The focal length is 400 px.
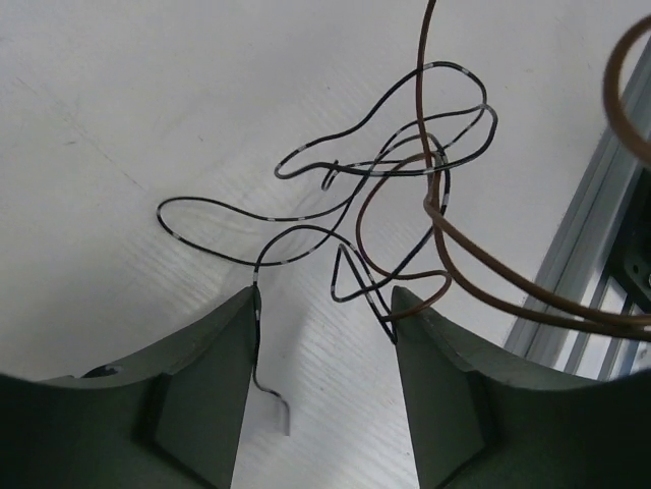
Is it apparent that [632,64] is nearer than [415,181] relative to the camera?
No

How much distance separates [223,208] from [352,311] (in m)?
0.076

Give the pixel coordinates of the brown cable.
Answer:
(478, 265)

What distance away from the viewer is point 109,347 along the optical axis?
14.7 centimetres

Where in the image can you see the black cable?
[308,217]

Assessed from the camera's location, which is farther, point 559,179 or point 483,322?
point 559,179

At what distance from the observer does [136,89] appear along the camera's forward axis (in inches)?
6.50

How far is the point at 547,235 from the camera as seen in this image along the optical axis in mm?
260

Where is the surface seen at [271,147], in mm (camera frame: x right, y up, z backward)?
(-26, 48, -186)

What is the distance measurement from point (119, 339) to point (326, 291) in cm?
8.8

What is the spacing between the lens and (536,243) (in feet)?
0.834

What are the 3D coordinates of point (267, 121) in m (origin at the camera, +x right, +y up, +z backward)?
(-0.029, 0.061, -0.187)

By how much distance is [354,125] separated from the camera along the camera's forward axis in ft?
0.680

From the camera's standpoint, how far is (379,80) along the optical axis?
219mm

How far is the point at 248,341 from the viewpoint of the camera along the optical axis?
0.133 metres

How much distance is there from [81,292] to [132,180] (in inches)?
1.86

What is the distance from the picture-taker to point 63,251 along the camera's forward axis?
0.478 ft

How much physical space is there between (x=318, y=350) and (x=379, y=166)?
99 millimetres

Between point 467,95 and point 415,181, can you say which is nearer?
point 415,181
